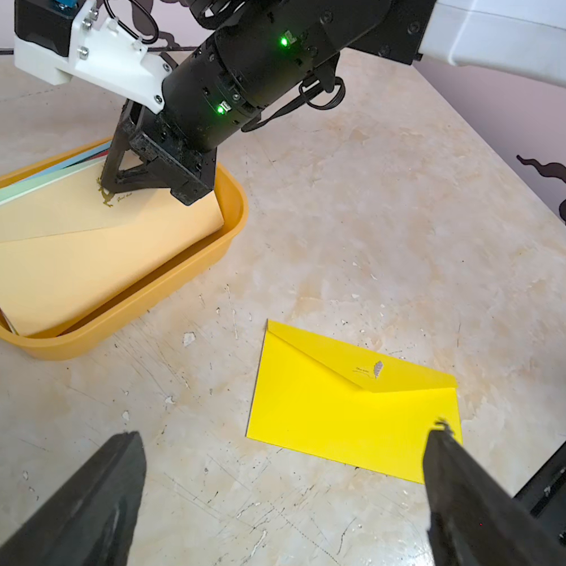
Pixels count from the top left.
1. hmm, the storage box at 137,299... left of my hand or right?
left
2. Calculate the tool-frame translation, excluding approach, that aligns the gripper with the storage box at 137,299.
11.2 cm left; 9.2 cm down
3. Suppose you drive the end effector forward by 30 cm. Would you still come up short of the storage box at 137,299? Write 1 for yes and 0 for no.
0
